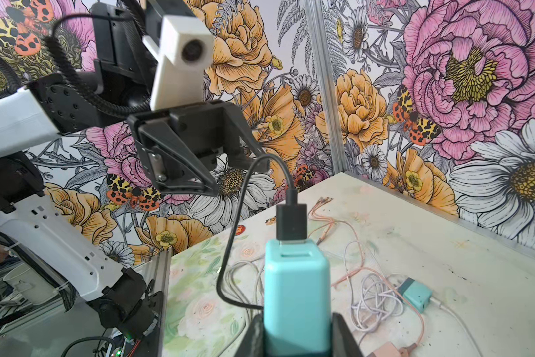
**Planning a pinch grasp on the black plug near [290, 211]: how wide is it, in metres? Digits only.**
0.014

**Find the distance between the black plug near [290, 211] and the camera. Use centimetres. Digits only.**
10.1

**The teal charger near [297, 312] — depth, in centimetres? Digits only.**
8.1

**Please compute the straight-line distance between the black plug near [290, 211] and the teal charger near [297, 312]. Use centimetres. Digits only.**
3.9

